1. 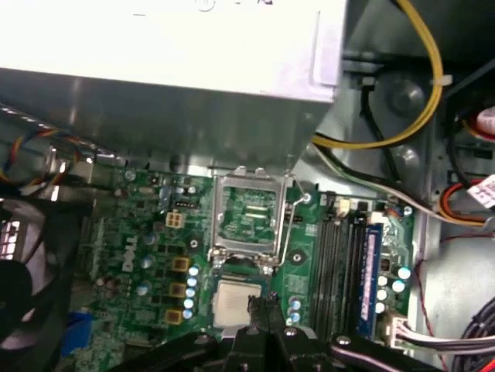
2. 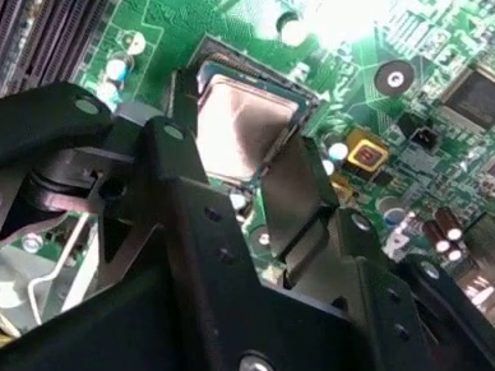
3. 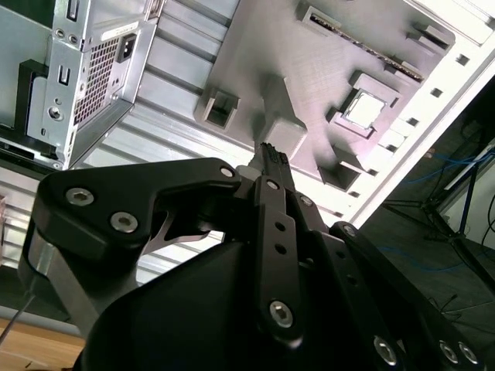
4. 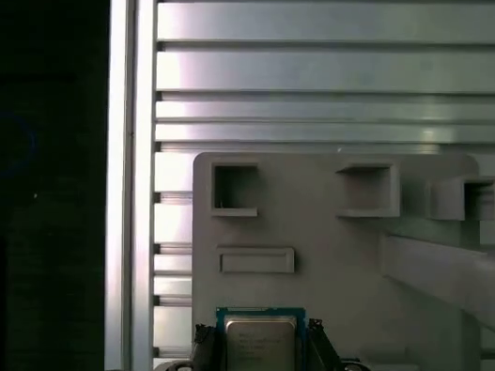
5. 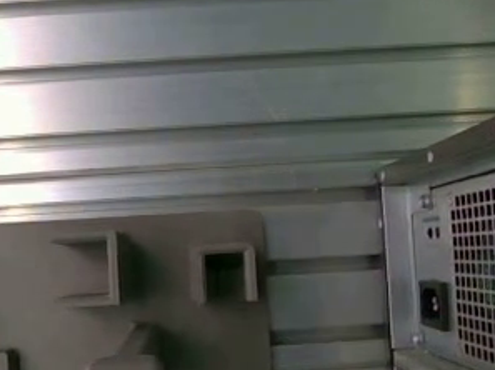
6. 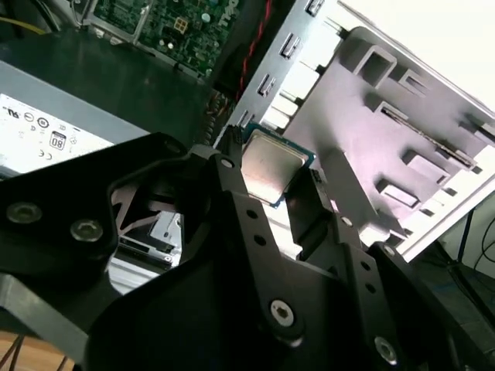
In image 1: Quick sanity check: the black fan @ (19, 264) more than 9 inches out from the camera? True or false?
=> false
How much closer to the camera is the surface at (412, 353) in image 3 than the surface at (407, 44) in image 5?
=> 12.4 inches
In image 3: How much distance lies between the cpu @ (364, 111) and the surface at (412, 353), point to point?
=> 11.9 inches
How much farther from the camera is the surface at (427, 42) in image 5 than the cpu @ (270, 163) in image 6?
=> 9.9 inches
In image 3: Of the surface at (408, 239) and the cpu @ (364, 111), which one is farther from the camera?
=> the surface at (408, 239)
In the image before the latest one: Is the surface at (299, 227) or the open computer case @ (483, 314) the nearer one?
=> the open computer case @ (483, 314)
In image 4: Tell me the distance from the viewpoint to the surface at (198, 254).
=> 10.9 inches
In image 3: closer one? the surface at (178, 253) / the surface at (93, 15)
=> the surface at (93, 15)
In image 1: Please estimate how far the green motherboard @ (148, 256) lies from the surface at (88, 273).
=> 1.8 inches
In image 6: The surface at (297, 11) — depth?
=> 5.5 inches
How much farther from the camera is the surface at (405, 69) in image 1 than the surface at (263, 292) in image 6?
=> 6.9 inches
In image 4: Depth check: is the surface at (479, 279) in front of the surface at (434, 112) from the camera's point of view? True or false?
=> true
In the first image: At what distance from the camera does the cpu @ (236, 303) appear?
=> 8.4 inches
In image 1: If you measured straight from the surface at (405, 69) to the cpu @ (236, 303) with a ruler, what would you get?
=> 8.6 inches
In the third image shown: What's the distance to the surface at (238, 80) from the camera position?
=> 13.4 inches
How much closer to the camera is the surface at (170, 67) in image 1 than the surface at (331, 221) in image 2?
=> 1.5 inches
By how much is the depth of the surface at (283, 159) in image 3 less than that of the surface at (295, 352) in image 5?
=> 8.3 inches
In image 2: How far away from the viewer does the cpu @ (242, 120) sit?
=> 6.3 inches
